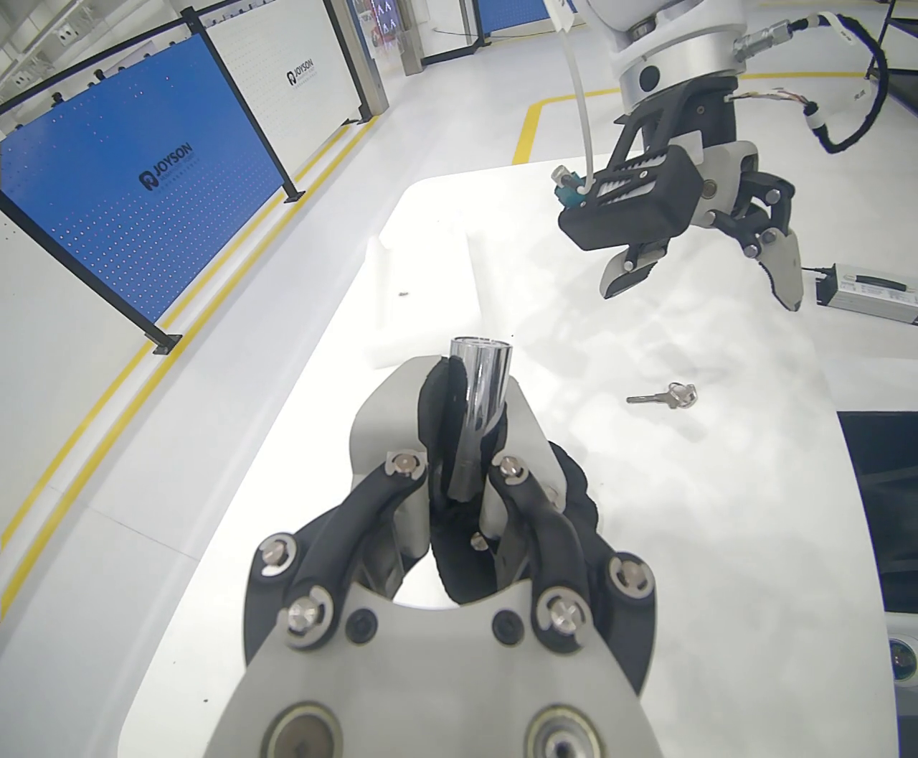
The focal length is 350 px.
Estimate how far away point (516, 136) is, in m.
2.243
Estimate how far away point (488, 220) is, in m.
0.590
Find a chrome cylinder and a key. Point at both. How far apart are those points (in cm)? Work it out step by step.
Chrome cylinder: pixel (483, 362), depth ≈ 9.8 cm
Key: pixel (680, 395), depth ≈ 32.7 cm
Gap in the image plane ≈ 22.2 cm
Depth gap = 32.7 − 9.8 = 22.9 cm
Total distance = √(gap in the image plane² + depth gap²) = √(22.2² + 22.9²) = 31.9 cm
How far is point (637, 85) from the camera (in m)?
0.203
